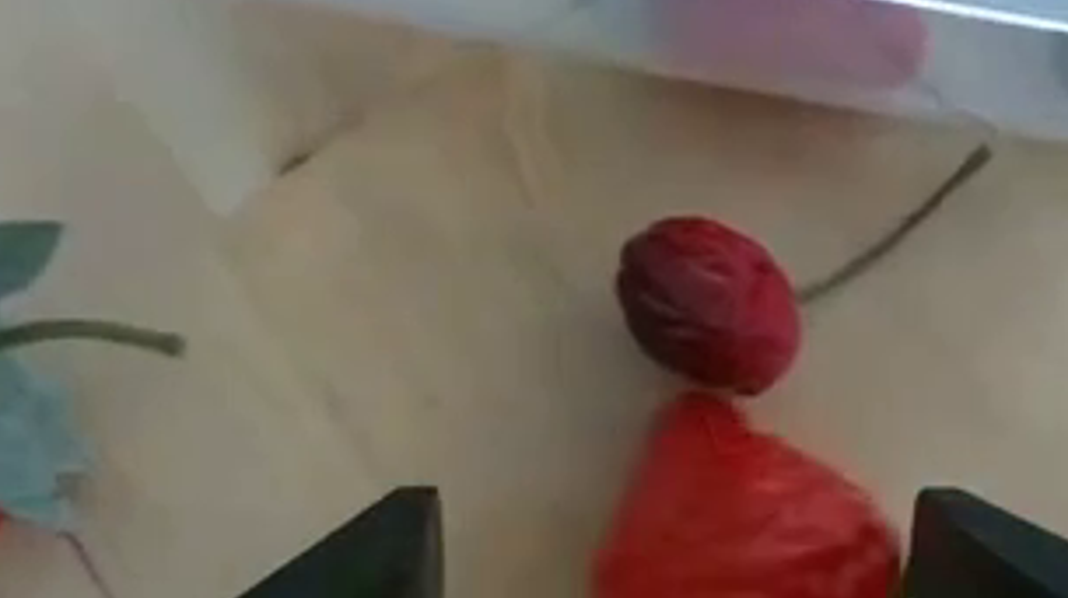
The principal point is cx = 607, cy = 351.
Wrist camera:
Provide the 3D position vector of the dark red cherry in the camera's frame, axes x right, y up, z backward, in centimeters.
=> (1.2, 0.5, -12.3)
